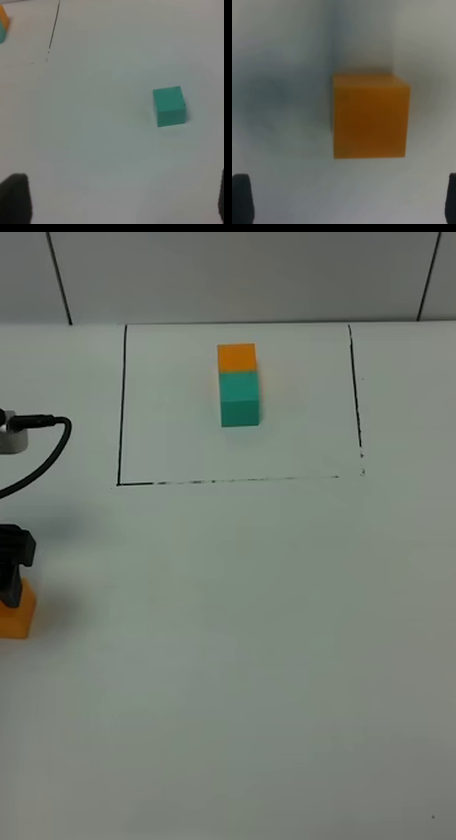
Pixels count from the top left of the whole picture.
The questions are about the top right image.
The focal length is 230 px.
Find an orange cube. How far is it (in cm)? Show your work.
Location: (371, 116)
Edge pixels: (333, 116), (408, 116)
Apparent span = 408 − 333 = 75 px
Actual span ≈ 4.8 cm
Distance from the camera = focal length × actual span / apparent span = 230 × 4.8 / 75 = 14.7 cm
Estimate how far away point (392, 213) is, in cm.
21.5
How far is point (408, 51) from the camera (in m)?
0.174
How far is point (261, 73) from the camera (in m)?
0.176
